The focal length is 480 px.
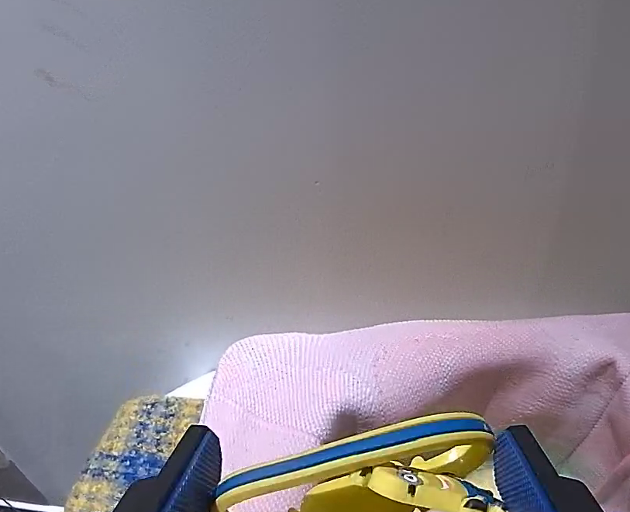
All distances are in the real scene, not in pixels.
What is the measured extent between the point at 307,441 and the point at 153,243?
227mm

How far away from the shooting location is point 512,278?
40.1 cm

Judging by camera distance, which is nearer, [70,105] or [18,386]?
[70,105]

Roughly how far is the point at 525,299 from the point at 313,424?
0.28 metres

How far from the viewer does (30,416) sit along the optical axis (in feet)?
1.70

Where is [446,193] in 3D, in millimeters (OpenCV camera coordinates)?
(99, -49, 351)

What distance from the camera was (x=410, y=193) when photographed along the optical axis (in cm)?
35.0

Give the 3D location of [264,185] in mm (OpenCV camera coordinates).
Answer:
(-37, -52, 344)

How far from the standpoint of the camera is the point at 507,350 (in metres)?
0.25

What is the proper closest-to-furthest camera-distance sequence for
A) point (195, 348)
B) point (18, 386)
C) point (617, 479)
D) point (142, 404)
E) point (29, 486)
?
point (617, 479) < point (142, 404) < point (195, 348) < point (18, 386) < point (29, 486)

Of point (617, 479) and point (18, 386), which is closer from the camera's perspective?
point (617, 479)

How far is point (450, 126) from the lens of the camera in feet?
1.04

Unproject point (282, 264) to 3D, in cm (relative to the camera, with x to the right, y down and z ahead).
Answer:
(-2.6, 0.7, 38.6)

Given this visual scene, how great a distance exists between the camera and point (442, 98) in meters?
0.31

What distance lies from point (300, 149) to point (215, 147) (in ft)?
0.20

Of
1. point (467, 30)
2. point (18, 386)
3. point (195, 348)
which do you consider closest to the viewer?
point (467, 30)

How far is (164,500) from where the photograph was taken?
0.08m

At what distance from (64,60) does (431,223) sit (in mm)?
301

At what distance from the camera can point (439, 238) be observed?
0.38 meters

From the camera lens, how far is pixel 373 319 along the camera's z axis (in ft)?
1.39

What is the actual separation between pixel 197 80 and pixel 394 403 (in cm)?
23.6

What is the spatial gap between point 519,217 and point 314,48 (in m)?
0.21
